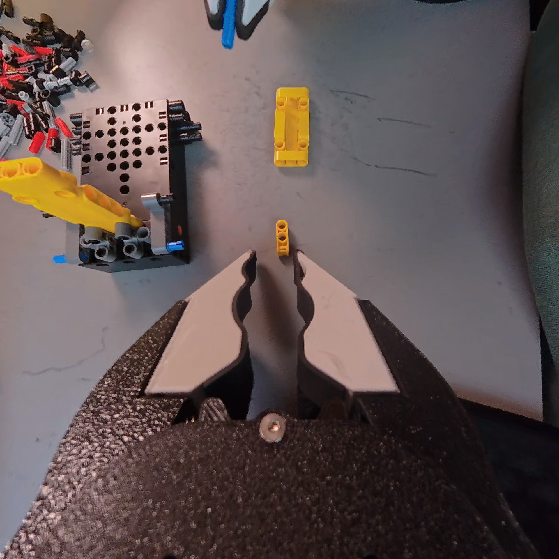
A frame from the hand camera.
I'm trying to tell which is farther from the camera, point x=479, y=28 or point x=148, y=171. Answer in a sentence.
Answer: Point x=479, y=28 is further away.
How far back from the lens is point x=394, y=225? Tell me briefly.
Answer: Estimated at 6.2 in.
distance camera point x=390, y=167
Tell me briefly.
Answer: 6.5 in, roughly.
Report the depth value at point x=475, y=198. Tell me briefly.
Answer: Maybe 6.2 in.
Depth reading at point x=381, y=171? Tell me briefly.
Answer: 6.5 in or so.
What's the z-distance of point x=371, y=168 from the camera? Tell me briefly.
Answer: Somewhere near 6.5 in.
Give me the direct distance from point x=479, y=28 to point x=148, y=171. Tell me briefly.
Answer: Somewhere around 10.3 in.
